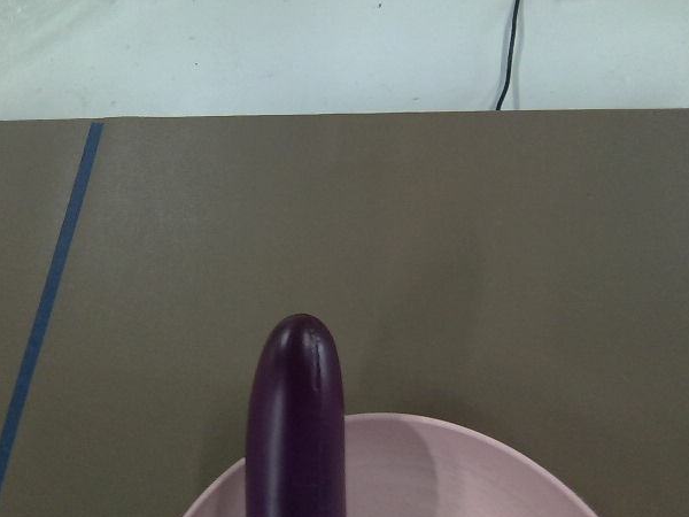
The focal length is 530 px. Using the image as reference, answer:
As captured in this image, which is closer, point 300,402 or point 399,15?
point 300,402

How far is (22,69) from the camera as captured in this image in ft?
1.727

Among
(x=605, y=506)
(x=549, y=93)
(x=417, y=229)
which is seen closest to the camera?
(x=605, y=506)

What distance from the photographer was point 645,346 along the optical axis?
25.8 centimetres

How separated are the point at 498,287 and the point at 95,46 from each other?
0.458 meters

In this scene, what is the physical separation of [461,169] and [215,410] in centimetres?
19.2

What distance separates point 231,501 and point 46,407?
0.459 ft

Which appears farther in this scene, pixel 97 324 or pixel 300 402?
pixel 97 324

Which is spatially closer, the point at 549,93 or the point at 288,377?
the point at 288,377

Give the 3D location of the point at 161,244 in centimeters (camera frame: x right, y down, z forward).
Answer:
(-11.3, -0.9, 33.1)

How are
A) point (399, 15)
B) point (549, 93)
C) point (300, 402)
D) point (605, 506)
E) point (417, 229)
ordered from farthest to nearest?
point (399, 15)
point (549, 93)
point (417, 229)
point (605, 506)
point (300, 402)

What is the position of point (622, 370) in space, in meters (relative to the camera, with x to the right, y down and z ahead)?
(0.134, 0.054, 0.257)

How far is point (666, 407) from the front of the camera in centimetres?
24.8

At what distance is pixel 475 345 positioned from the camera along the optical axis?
0.900ft

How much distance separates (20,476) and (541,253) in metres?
0.316

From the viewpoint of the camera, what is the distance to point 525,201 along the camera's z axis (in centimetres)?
29.2

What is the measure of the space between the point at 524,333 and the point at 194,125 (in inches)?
9.54

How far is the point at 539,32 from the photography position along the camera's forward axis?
1.409 ft

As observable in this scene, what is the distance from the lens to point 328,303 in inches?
11.71

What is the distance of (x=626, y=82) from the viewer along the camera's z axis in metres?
0.401

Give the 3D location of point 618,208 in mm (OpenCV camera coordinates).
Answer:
(144, -26, 280)

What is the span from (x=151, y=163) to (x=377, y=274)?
6.70 inches

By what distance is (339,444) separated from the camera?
0.709 feet
